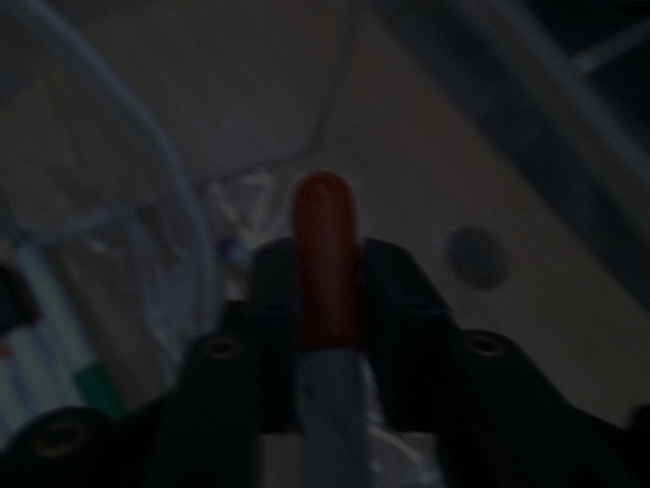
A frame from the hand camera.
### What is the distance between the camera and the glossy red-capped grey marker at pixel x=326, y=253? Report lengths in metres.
Seen from the camera, the glossy red-capped grey marker at pixel x=326, y=253 lies at a depth of 0.105 m.

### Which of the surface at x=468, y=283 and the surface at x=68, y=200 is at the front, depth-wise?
Checking the surface at x=468, y=283 against the surface at x=68, y=200, the one with less depth is the surface at x=68, y=200.

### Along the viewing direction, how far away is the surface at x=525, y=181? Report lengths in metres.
The distance from the camera to the surface at x=525, y=181 comes out to 0.374 m.

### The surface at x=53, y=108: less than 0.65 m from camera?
Yep.

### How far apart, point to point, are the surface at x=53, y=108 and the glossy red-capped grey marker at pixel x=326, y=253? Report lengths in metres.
From the surface at x=53, y=108 to the glossy red-capped grey marker at pixel x=326, y=253 it is 0.284 m.

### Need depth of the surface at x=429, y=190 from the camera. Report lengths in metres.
The surface at x=429, y=190 is at a depth of 0.347 m.

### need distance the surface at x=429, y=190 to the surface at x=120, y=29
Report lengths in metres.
The direct distance between the surface at x=429, y=190 and the surface at x=120, y=29 works out to 0.269 m.

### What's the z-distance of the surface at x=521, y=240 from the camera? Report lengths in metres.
The depth of the surface at x=521, y=240 is 0.351 m.

